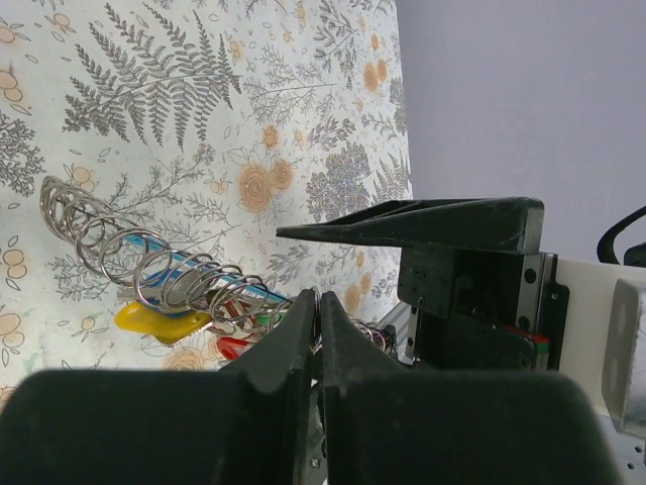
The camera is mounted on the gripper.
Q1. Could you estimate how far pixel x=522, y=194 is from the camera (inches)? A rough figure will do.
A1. about 26 inches

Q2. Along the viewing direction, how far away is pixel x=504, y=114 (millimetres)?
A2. about 630 millimetres

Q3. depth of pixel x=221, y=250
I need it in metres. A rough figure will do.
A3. about 0.34 metres

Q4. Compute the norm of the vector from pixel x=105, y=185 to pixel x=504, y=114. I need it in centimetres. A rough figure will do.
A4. about 60 centimetres

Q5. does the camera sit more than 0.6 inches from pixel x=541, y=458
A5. yes

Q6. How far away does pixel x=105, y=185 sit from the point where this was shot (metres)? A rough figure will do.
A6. about 0.26 metres

